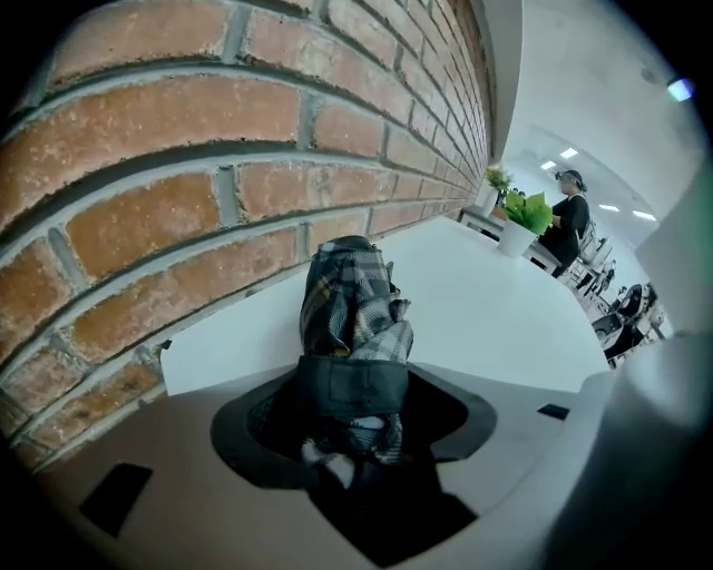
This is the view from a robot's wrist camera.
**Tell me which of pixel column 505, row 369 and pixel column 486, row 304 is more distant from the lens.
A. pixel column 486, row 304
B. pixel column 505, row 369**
A

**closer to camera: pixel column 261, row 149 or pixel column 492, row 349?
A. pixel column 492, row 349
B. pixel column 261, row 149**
B

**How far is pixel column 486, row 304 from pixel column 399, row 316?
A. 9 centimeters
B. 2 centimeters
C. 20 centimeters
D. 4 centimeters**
C

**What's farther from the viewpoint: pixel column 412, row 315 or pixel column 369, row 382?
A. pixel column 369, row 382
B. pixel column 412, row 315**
B

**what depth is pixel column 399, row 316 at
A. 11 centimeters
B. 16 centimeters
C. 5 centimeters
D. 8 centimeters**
A

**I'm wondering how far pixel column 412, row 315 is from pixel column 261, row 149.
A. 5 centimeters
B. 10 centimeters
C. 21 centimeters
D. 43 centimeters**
C

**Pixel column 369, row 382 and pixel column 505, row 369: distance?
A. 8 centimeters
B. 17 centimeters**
B

